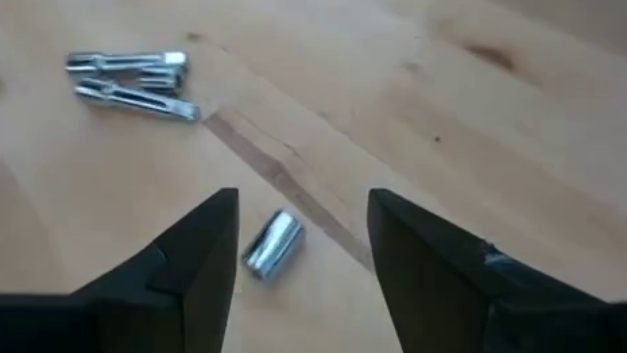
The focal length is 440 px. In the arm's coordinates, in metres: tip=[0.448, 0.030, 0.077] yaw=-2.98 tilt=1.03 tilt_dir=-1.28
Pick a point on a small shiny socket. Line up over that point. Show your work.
Small shiny socket: at (273, 247)
Where the gripper would land: (333, 295)
Gap right in the picture ≈ -0.022 m
Gap up in the picture ≈ 0.016 m
Picture right, in the arm's axes = (cos(yaw), sin(yaw)) = (cos(-2.98), sin(-2.98)) = (-0.987, -0.161)
Picture up, in the arm's axes = (-sin(yaw), cos(yaw)) = (0.161, -0.987)
Move = gap right × picture right + gap up × picture up = -0.022 × (-0.987, -0.161) + 0.016 × (0.161, -0.987) = (0.024, -0.012) m
Target = tip + move = (0.448, 0.030) + (0.024, -0.012) = (0.472, 0.018) m
Distance to move = √(0.024² + (-0.012)²) = 0.027 m
Lined up to begin with (within 0.02 m)? 0.027 ≥ 0.02, so no
